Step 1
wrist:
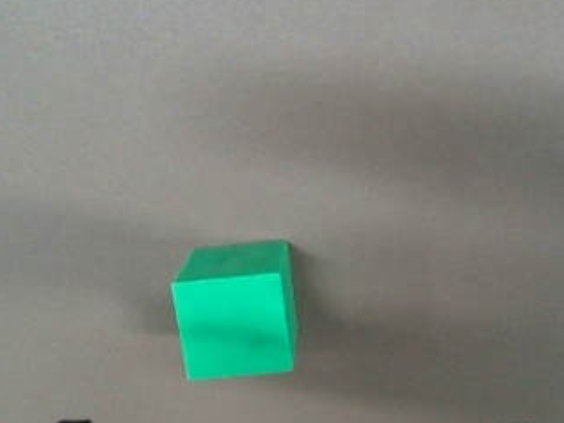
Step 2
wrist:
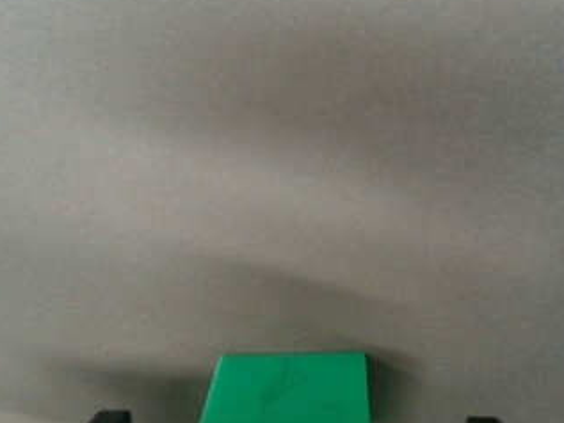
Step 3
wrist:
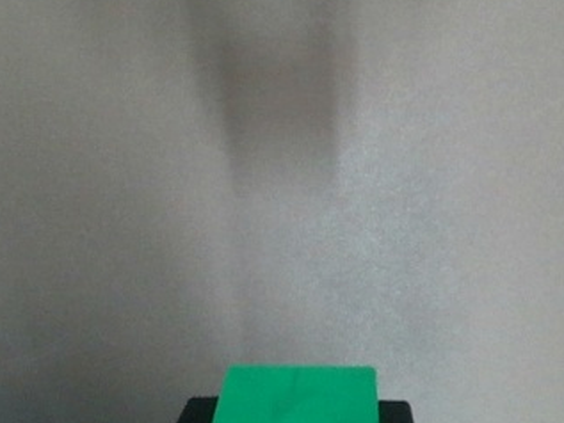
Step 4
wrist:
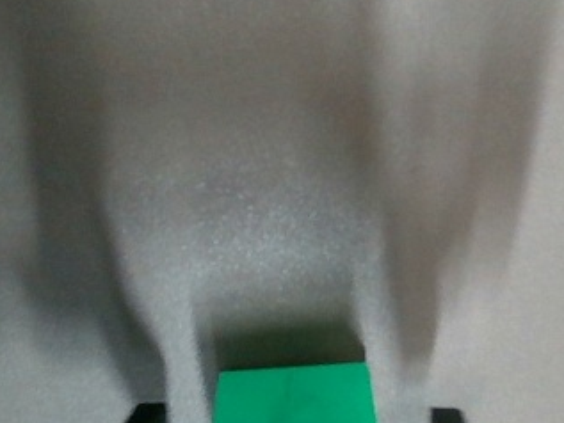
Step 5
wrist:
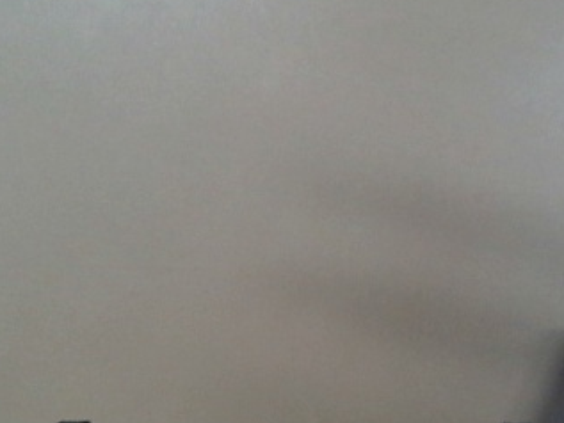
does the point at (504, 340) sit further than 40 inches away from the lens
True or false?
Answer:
false
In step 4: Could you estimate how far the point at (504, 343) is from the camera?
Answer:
6.4 inches
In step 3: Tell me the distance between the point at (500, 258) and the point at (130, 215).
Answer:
5.4 inches
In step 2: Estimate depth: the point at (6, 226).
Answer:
6.0 inches
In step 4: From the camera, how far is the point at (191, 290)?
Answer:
6.1 inches
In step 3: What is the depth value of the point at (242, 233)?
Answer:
10.1 inches
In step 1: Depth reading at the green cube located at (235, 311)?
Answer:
8.2 inches
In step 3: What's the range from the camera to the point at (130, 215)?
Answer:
10.2 inches
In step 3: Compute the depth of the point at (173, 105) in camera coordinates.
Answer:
9.4 inches
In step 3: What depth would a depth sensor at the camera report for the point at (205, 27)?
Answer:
8.9 inches
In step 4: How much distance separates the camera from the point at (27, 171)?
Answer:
5.6 inches
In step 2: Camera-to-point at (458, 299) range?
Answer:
5.8 inches
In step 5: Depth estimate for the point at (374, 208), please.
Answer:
24.4 inches
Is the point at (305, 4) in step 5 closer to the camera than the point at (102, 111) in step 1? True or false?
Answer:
false
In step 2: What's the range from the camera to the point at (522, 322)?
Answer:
5.8 inches
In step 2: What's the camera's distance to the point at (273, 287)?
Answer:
6.0 inches
